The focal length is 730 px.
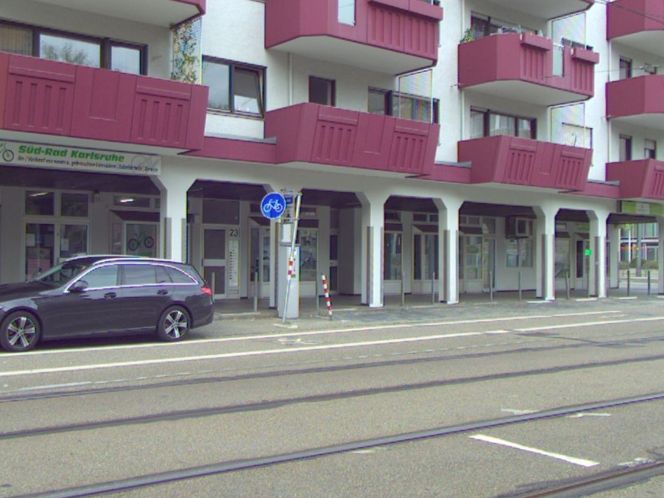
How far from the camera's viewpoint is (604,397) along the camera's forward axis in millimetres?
8209

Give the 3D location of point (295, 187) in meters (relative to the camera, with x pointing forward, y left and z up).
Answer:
(16.82, 0.88, 1.35)

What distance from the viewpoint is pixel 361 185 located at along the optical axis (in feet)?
66.5

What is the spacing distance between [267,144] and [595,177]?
14528mm

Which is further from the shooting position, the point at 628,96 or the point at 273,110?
the point at 628,96

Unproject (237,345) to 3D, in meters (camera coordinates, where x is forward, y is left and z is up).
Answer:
(11.58, 1.50, -1.47)

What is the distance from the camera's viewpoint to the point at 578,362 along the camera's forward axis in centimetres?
1068

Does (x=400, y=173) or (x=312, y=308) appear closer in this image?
(x=312, y=308)

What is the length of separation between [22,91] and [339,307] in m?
9.72

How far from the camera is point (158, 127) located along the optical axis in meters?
14.3

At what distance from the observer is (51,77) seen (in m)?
12.6

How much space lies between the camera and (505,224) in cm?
3149

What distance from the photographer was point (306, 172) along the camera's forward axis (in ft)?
62.0

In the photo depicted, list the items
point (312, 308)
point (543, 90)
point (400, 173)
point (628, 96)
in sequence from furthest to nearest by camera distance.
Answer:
point (628, 96) > point (543, 90) > point (400, 173) > point (312, 308)

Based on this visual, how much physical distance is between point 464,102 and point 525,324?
30.1 feet

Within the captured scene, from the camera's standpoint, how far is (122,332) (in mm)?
12980

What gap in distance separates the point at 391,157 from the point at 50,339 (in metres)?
10.4

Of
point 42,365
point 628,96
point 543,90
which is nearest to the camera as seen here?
point 42,365

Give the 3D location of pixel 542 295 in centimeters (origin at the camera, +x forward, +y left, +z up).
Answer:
(2550, -659, -143)

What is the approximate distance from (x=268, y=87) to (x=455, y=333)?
24.8 feet

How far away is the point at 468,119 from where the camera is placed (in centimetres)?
2409

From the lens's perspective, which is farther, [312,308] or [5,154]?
[312,308]

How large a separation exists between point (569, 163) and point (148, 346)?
56.9 ft
